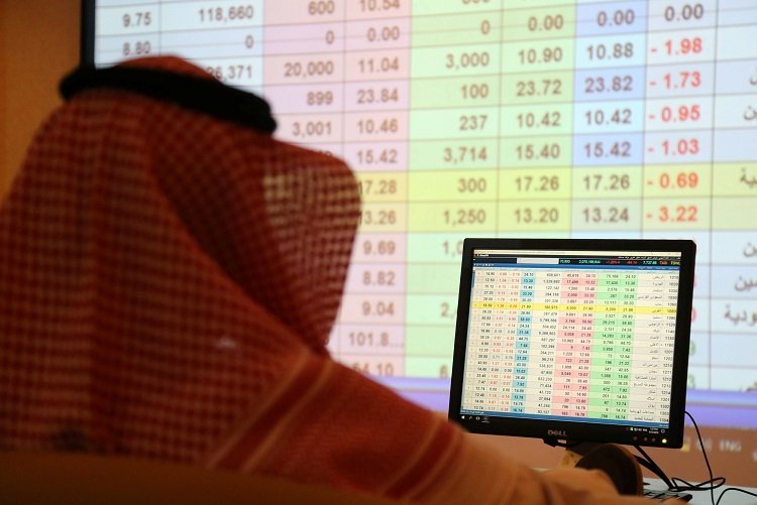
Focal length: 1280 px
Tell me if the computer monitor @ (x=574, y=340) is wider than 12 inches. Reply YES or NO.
YES.

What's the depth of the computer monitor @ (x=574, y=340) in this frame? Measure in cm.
220.4 centimeters.

